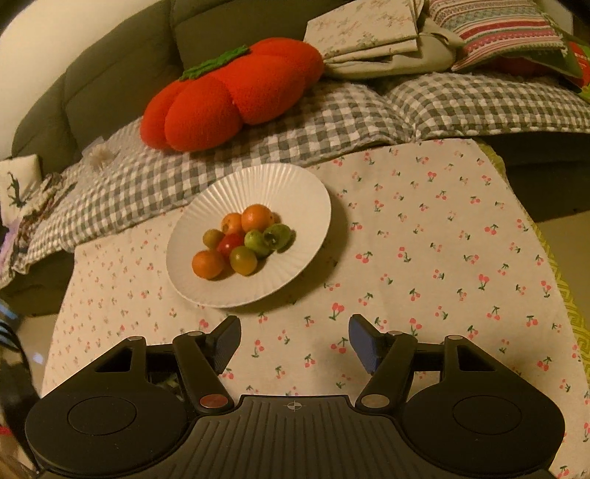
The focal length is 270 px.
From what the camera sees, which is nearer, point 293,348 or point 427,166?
point 293,348

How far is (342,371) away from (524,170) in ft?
1.760

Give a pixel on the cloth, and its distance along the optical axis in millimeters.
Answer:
[442, 240], 272 millimeters

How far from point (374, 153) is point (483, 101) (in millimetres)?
246

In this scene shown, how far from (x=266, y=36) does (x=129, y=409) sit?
0.902 meters

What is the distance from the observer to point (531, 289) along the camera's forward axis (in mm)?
202

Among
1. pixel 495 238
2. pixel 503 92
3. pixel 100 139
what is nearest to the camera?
pixel 495 238

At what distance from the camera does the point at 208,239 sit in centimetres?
33.0

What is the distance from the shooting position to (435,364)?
0.257 feet

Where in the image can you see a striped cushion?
(505, 29)

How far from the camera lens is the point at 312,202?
31.9 centimetres

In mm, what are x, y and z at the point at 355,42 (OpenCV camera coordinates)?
(119, -426, 421)

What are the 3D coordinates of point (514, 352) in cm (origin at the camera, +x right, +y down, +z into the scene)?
(20.0, 8.9, 18.1)

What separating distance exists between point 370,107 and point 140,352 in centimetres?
46.5

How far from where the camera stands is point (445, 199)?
0.299 metres

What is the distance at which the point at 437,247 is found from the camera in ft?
0.884

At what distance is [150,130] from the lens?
0.394 meters

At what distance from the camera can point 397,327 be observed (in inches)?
9.34

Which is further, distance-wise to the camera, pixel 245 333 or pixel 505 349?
pixel 245 333
